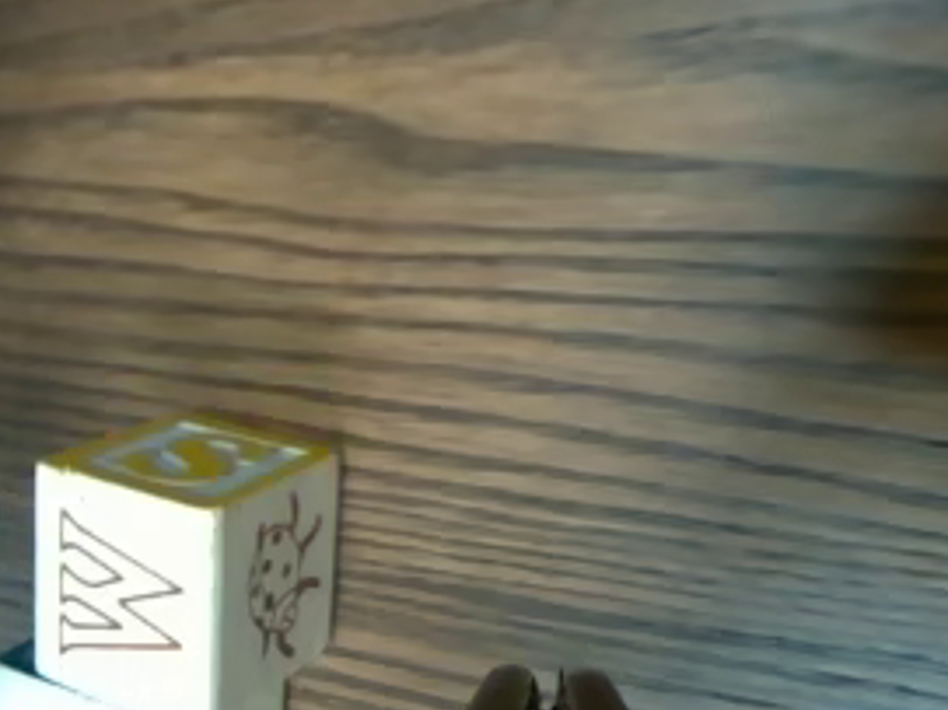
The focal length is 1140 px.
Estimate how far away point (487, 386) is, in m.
0.152
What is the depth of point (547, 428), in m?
0.149
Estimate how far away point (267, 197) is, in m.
0.162
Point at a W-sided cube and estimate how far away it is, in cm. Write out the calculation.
Pixel: (183, 571)
Edge pixels: (36, 571), (334, 571)
Span in the image = 334 − 36 = 298 px
Real span ≈ 3.9 cm
Depth = focal length × real span ÷ span in the image = 1140 × 3.9 ÷ 298 = 14.9 cm
